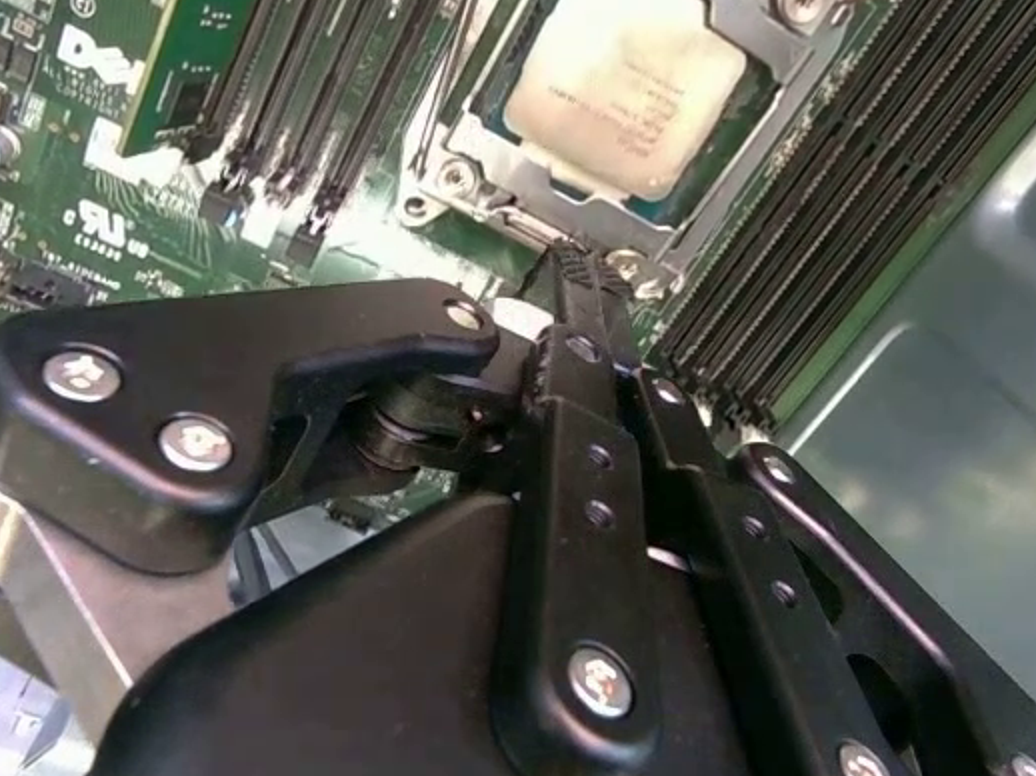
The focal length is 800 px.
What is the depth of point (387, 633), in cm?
6.5
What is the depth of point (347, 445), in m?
0.107
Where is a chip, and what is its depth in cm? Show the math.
Location: (627, 85)
Opposite edges: (537, 38), (711, 133)
Apparent span = √((711 − 537)² + (133 − 38)²) = 198 px
True span ≈ 4.4 cm
Depth = focal length × true span ÷ apparent span = 800 × 4.4 ÷ 198 = 17.8 cm
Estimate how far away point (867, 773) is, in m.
0.066
